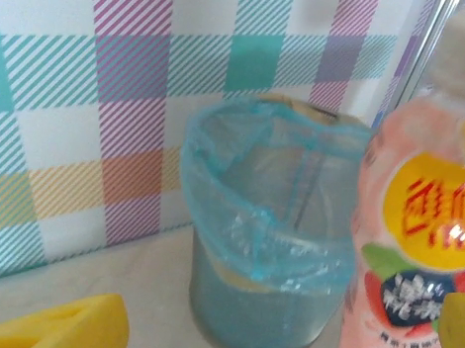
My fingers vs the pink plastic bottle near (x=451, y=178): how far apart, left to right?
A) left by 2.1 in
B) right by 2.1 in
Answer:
B
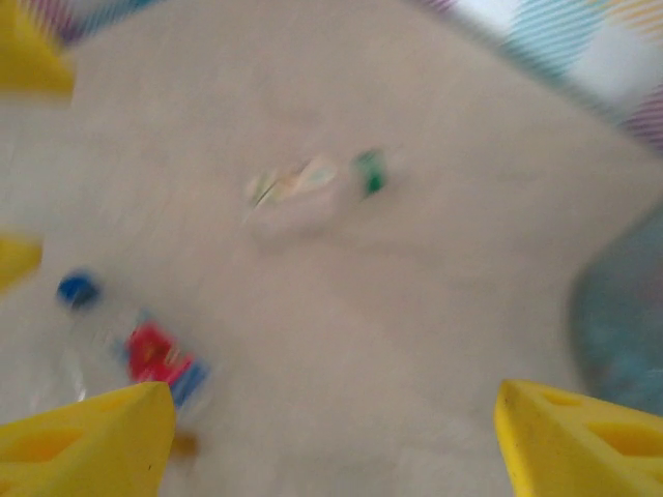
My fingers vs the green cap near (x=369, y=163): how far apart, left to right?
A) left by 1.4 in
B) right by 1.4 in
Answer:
B
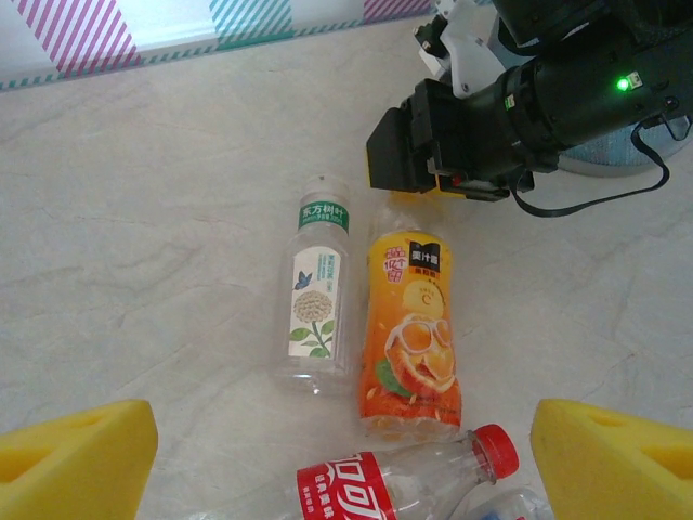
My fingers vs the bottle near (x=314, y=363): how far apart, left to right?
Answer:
left by 0.6 in
